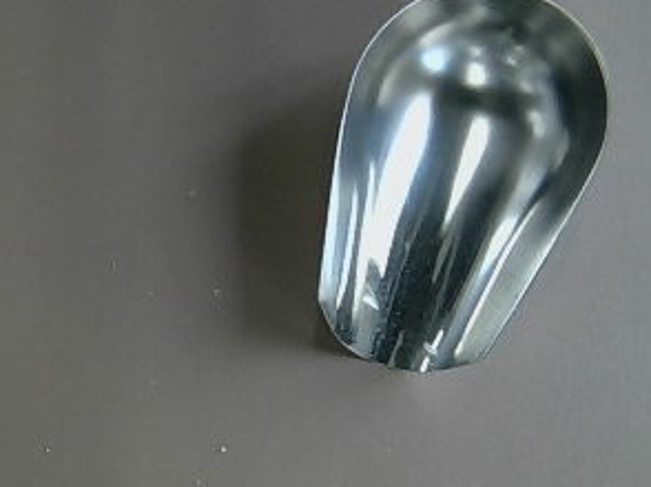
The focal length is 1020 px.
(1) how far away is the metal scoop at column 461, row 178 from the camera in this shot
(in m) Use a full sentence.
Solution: Looking through the camera, the metal scoop at column 461, row 178 is about 0.407 m away.
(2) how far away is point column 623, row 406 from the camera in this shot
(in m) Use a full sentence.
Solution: Looking through the camera, point column 623, row 406 is about 0.418 m away.
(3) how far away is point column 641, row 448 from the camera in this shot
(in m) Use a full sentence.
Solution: Looking through the camera, point column 641, row 448 is about 0.416 m away.
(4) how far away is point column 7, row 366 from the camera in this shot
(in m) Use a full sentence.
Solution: Looking through the camera, point column 7, row 366 is about 0.397 m away.
